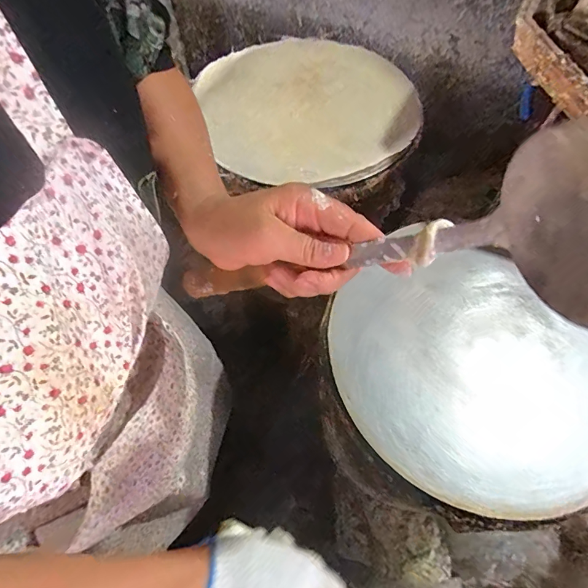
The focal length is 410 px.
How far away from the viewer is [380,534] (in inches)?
29.59

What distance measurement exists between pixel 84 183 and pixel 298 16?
0.866 metres

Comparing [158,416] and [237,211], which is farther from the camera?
[158,416]

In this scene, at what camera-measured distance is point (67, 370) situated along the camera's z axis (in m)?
0.232

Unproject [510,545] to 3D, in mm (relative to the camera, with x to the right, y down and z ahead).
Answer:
(525, 611, 983)

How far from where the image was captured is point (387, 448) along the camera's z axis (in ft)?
1.476

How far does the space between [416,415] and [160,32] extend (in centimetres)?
46.0

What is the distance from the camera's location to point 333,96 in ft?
2.351

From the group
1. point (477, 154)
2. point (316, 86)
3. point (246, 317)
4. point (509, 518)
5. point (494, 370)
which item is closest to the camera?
point (509, 518)

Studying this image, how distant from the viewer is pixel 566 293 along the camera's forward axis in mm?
217

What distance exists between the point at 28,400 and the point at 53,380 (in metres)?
0.015

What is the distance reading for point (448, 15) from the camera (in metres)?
0.778

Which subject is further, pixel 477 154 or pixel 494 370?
pixel 477 154

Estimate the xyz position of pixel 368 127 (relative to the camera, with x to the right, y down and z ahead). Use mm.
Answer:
(125, -279, 689)

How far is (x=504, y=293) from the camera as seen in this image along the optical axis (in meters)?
0.534

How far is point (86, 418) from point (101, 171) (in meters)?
0.148

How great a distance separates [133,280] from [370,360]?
315 millimetres

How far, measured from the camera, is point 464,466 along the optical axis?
0.441m

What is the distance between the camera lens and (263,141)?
661 millimetres

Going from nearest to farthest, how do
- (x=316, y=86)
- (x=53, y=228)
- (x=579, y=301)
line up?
(x=579, y=301), (x=53, y=228), (x=316, y=86)

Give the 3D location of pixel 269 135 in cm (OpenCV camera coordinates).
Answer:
(-3.9, -25.4, 66.3)

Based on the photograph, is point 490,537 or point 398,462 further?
point 490,537

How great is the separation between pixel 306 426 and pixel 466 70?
99.7 centimetres
